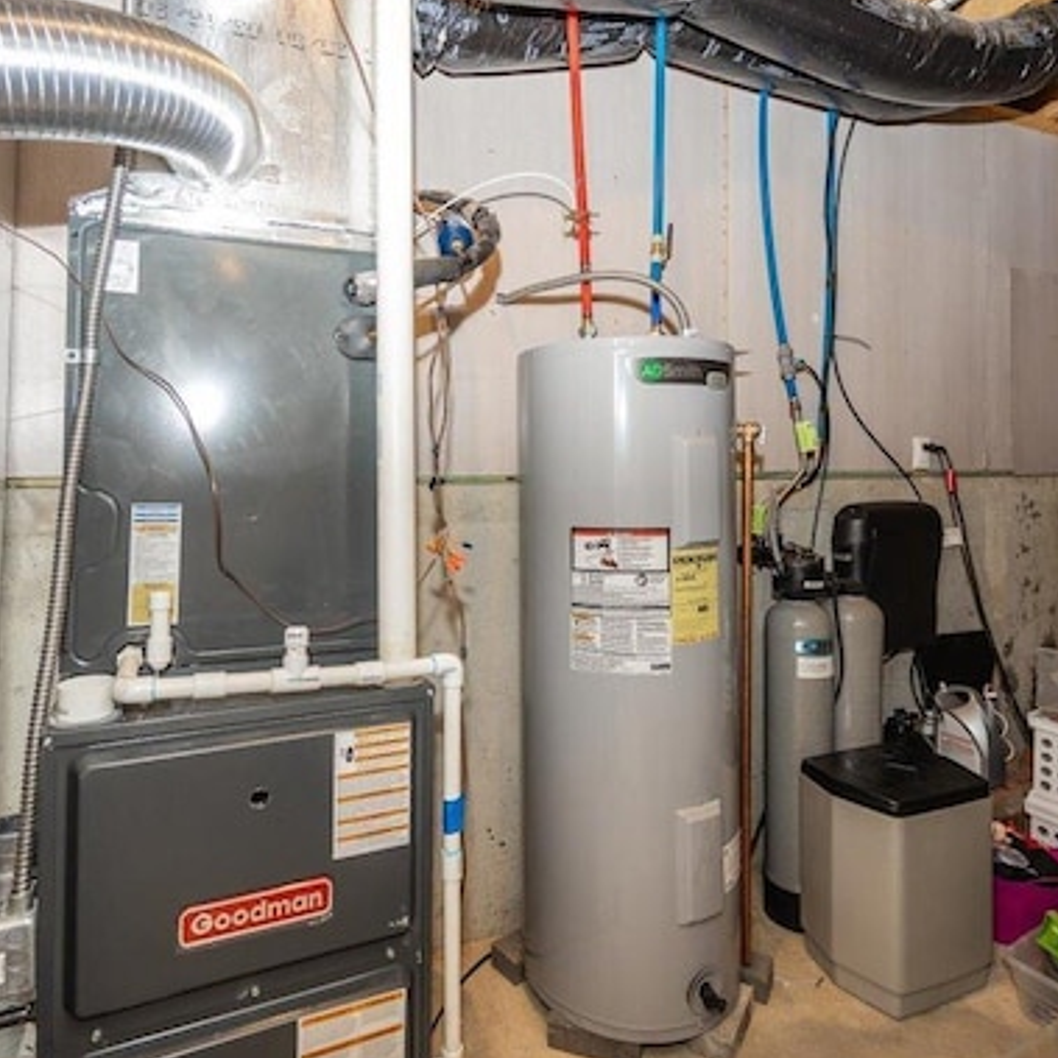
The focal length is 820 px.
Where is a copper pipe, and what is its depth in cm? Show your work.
Pixel: (743, 685)
Edges: (743, 422), (743, 964)
Span in the image = 964 - 422 = 542 px
Actual span ~ 120.3 cm
Depth = focal length * actual span / span in the image = 820 * 120.3 / 542 = 182.0 cm
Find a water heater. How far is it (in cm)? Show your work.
Pixel: (626, 682)
Edges: (626, 341), (632, 1039)
Span in the image = sqrt((632 - 626)**2 + (1039 - 341)**2) = 698 px
Actual span ~ 129.9 cm
Depth = focal length * actual span / span in the image = 820 * 129.9 / 698 = 152.6 cm
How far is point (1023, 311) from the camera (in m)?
2.649
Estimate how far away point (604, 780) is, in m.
1.530
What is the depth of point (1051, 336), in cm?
273.2
